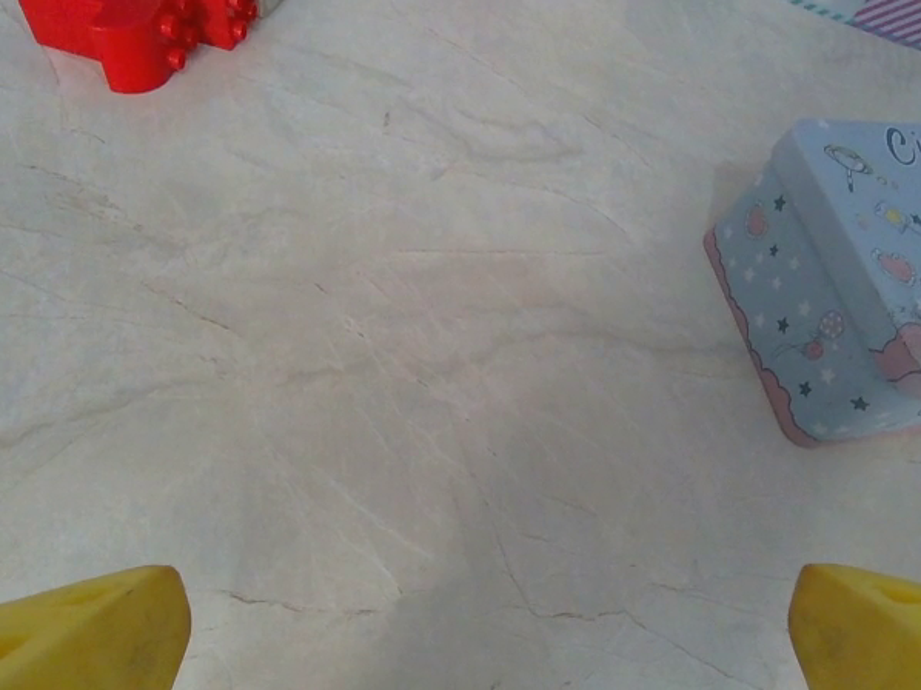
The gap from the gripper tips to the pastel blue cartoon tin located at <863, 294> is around 20.9 cm.
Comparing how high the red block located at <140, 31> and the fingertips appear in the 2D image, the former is higher.
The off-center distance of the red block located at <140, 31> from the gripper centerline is 14.8 cm to the left.
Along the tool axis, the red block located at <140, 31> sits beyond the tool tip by 22.8 cm.
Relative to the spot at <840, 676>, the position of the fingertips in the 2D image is higher.
